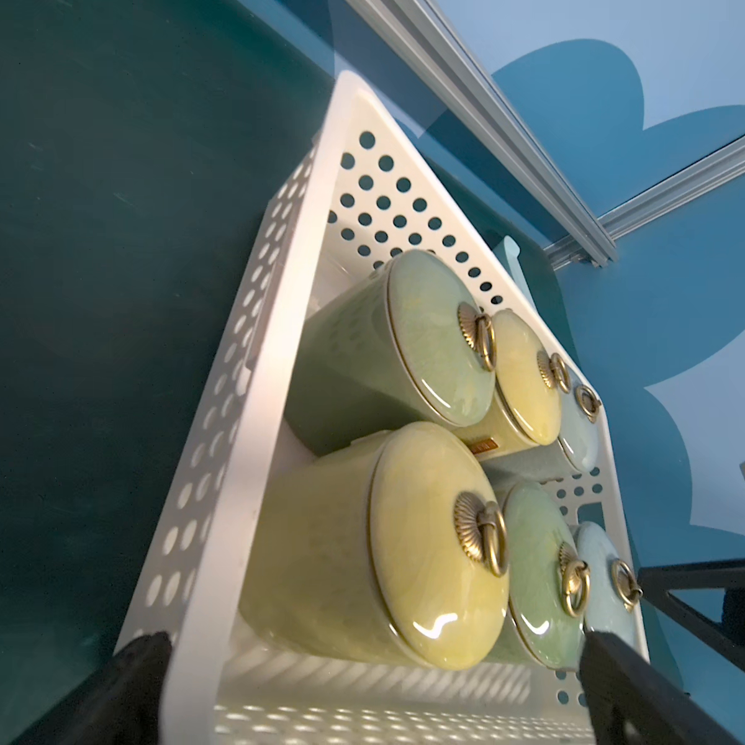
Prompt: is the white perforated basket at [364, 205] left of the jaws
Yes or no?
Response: yes

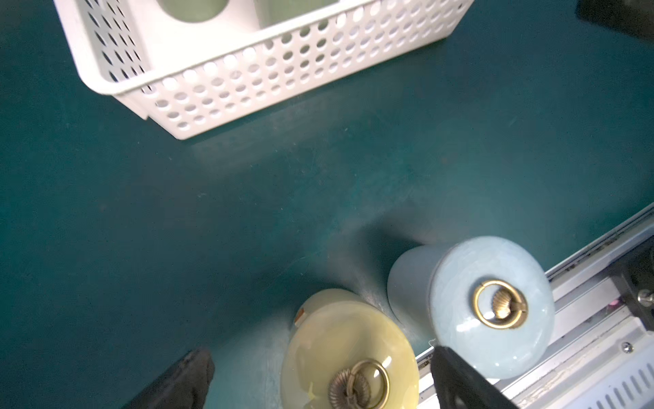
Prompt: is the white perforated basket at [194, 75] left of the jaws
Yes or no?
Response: yes

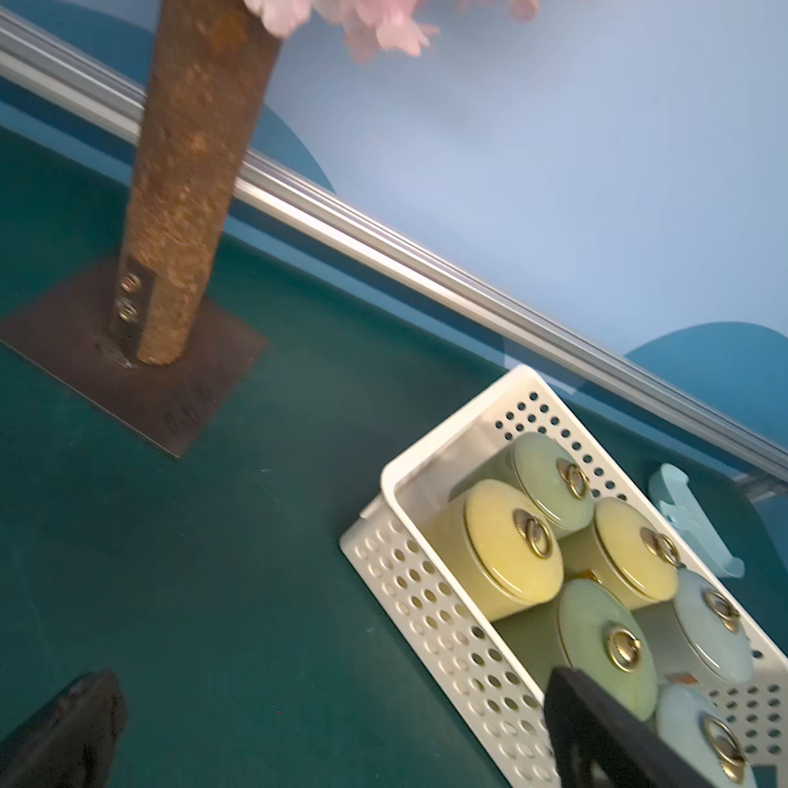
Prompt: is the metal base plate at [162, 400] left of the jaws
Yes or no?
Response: yes

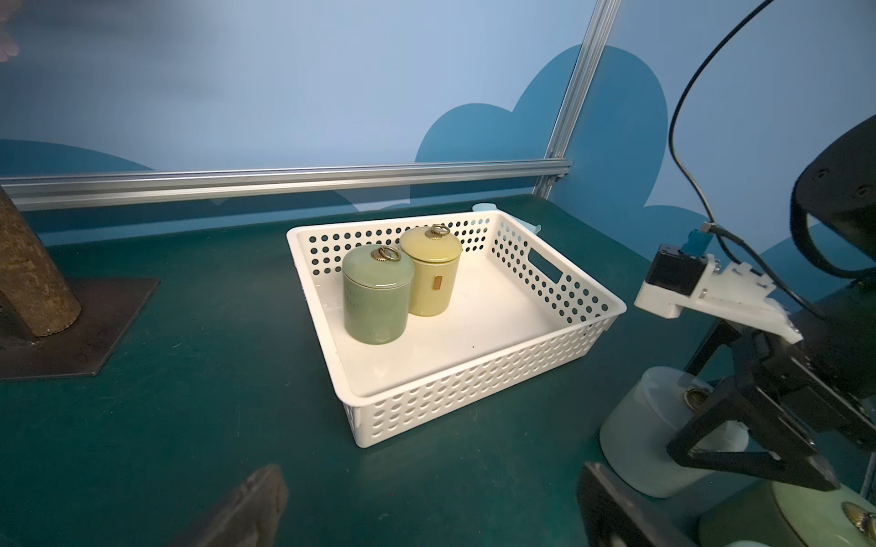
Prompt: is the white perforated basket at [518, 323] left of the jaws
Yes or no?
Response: no

